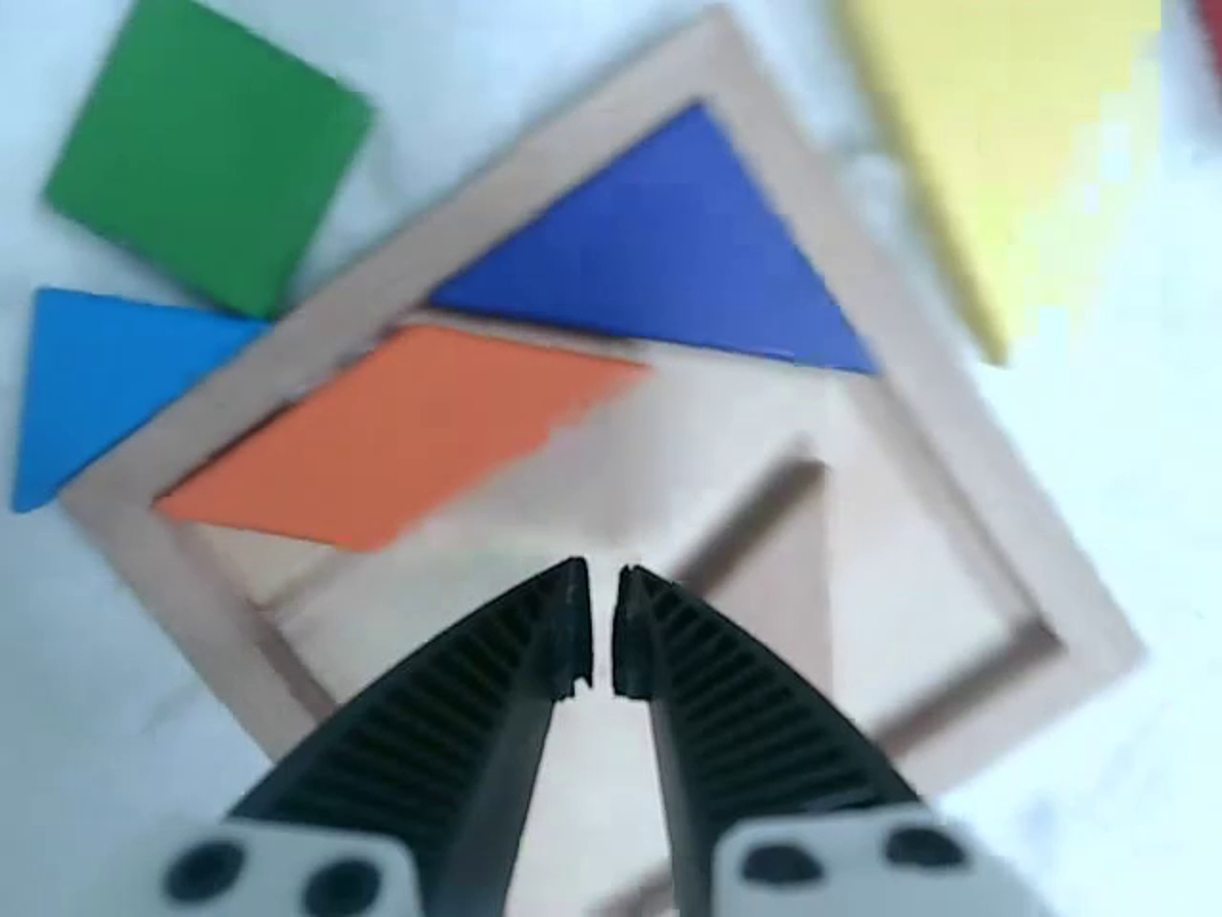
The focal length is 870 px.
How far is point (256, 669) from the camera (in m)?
0.134
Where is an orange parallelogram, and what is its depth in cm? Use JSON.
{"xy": [392, 430], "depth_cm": 12.8}
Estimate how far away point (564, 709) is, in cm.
14.6
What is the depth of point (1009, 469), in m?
0.132
